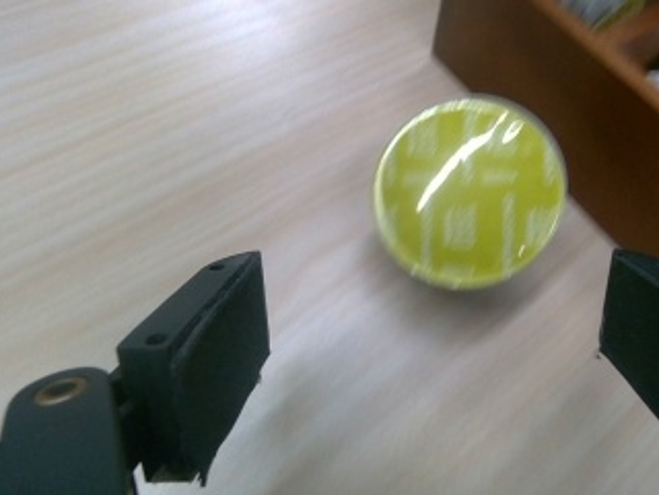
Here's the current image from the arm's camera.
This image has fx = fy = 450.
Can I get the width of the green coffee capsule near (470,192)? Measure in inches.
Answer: About 2.2 inches.
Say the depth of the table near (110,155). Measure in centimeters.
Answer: About 16.1 centimeters.
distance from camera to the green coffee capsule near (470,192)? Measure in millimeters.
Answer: About 127 millimeters.
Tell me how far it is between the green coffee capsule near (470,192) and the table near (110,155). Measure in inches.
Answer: About 5.1 inches.
